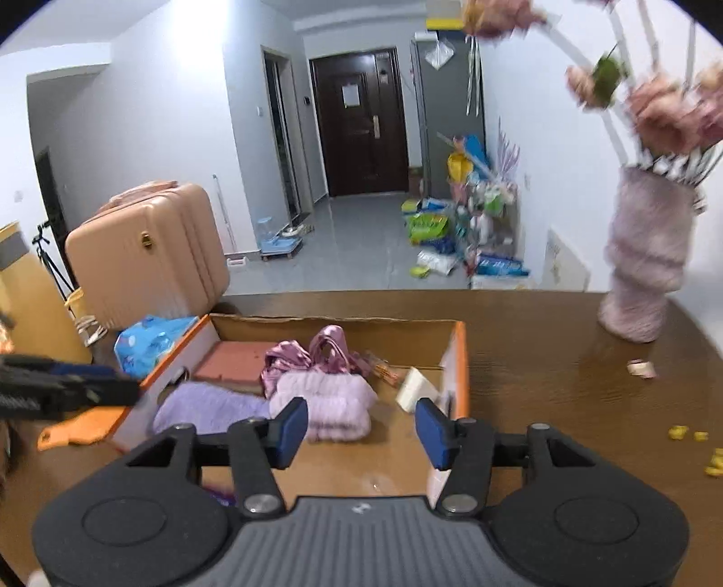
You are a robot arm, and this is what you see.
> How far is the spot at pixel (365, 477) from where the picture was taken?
That's 27.2 cm.
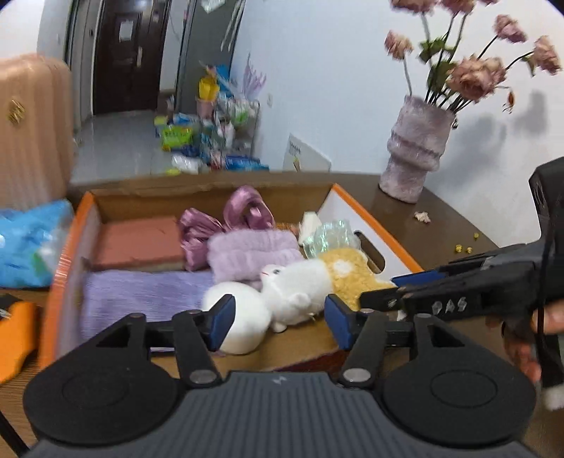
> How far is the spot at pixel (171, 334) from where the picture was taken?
That's 8.8 cm.
